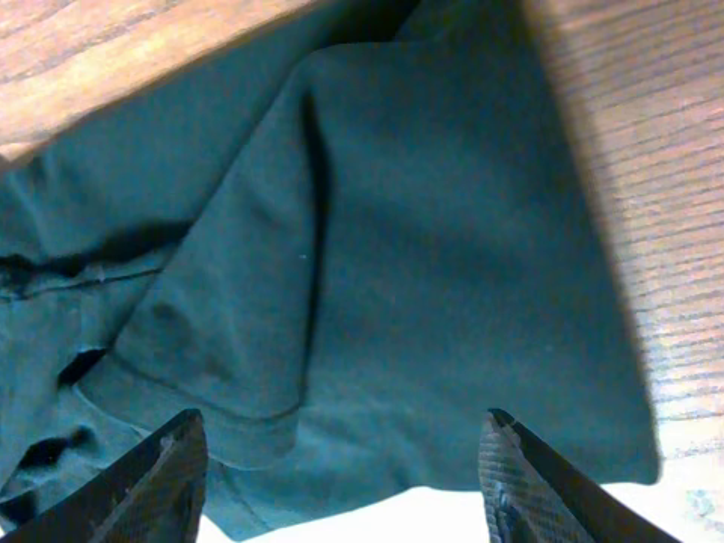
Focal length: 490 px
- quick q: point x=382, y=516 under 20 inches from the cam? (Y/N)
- Y
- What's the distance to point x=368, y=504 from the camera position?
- approximately 9.4 inches
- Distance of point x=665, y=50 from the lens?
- approximately 5.7 inches
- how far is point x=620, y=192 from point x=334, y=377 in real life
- approximately 5.1 inches
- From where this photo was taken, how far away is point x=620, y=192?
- approximately 6.4 inches
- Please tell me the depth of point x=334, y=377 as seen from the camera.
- approximately 8.2 inches
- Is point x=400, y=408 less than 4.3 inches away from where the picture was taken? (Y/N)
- N
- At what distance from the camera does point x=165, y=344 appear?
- approximately 8.6 inches
